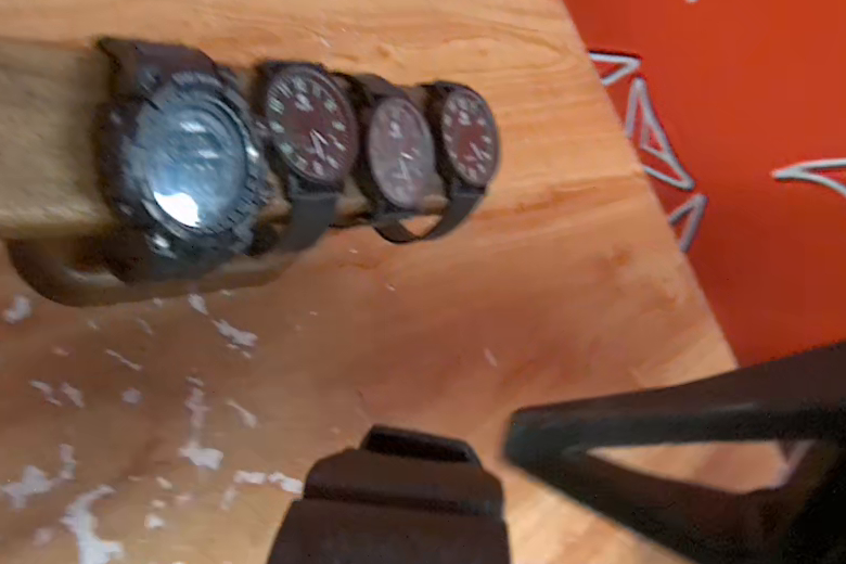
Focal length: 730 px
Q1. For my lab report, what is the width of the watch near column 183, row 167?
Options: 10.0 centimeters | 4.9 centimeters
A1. 4.9 centimeters

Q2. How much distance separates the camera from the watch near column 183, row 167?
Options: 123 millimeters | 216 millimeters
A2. 216 millimeters

